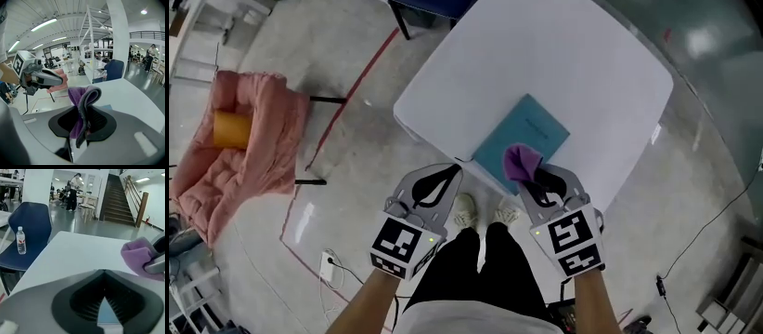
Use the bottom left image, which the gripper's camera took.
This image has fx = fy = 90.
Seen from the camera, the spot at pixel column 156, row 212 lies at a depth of 102.9 inches.
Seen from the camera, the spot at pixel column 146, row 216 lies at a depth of 125.4 inches.
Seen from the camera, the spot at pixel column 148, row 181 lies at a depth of 105.3 inches.
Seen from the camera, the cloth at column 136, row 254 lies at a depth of 5.8 inches.
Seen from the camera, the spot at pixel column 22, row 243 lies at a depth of 27.8 inches.
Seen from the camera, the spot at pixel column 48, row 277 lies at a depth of 13.1 inches.
